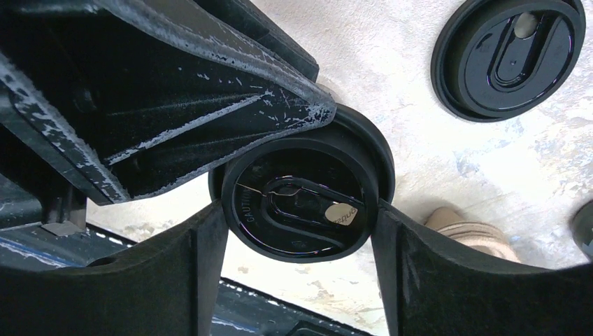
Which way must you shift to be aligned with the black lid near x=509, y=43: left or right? Right.
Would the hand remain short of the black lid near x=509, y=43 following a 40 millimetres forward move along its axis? Yes.
